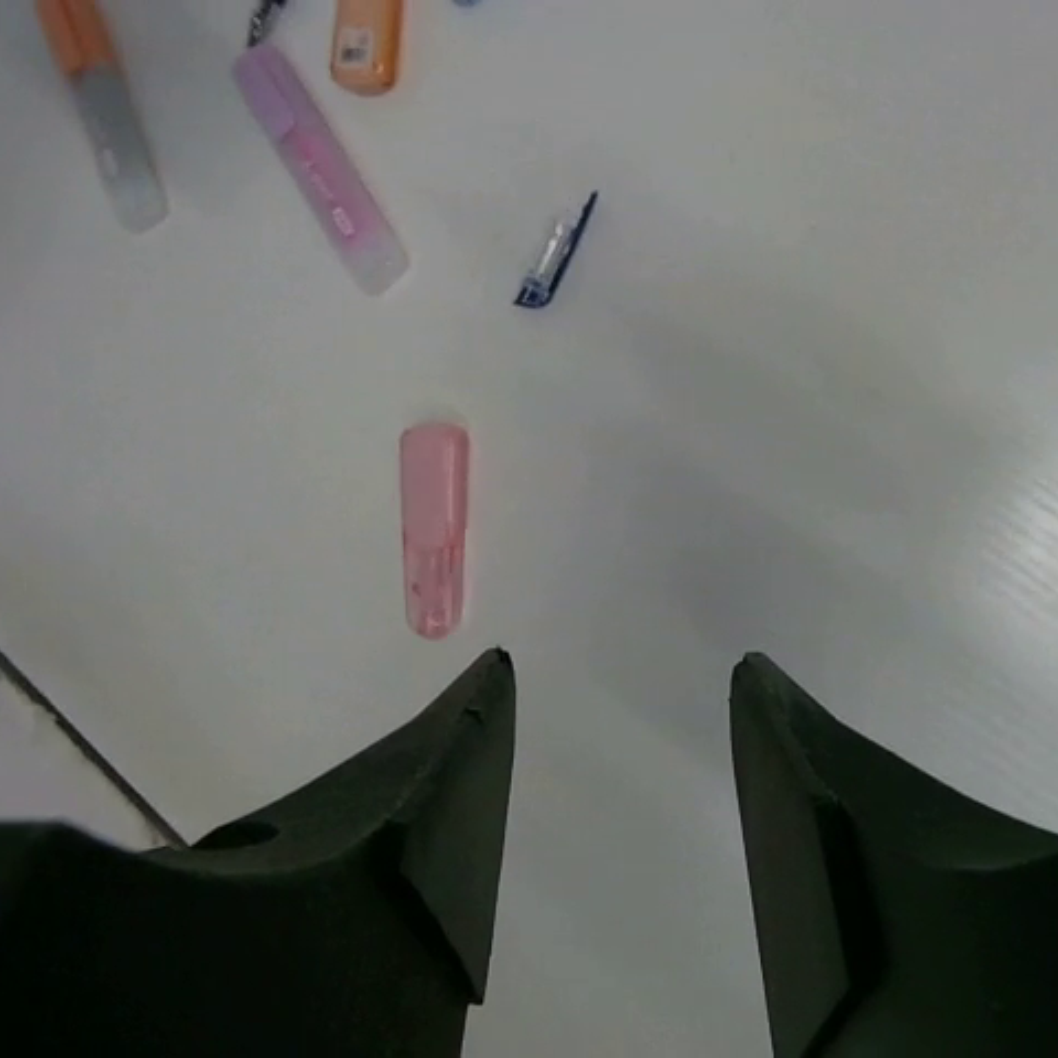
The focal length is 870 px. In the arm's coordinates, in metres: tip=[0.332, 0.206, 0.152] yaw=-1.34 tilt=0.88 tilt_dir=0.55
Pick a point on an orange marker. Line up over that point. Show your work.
Orange marker: pixel (375, 49)
Going straight down, the gripper lands at: (798, 583)
Error right in the picture ≈ -0.161 m
Error up in the picture ≈ 0.208 m
Picture right, in the arm's axes = (cos(yaw), sin(yaw)) = (cos(-1.34), sin(-1.34)) = (0.229, -0.973)
Picture up, in the arm's axes = (-sin(yaw), cos(yaw)) = (0.973, 0.229)
Move = error right · picture right + error up · picture up = -0.161 · (0.229, -0.973) + 0.208 · (0.973, 0.229) = (0.166, 0.204) m
Target = tip + move = (0.332, 0.206) + (0.166, 0.204) = (0.498, 0.410) m
Distance to move = √(0.166² + 0.204²) = 0.263 m
Lined up before moving (within 0.02 m)? 0.263 ≥ 0.02, so no
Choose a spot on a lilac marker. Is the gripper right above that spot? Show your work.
Lilac marker: pixel (283, 109)
Going straight down, the gripper lands at: (798, 583)
Error right in the picture ≈ -0.206 m
Error up in the picture ≈ 0.192 m
Picture right, in the arm's axes = (cos(yaw), sin(yaw)) = (cos(-1.34), sin(-1.34)) = (0.229, -0.973)
Picture up, in the arm's axes = (-sin(yaw), cos(yaw)) = (0.973, 0.229)
Move = error right · picture right + error up · picture up = -0.206 · (0.229, -0.973) + 0.192 · (0.973, 0.229) = (0.140, 0.244) m
Target = tip + move = (0.332, 0.206) + (0.140, 0.244) = (0.472, 0.450) m
Distance to move = √(0.140² + 0.244²) = 0.281 m
Lined up (within 0.02 m)? 0.281 ≥ 0.02, so no
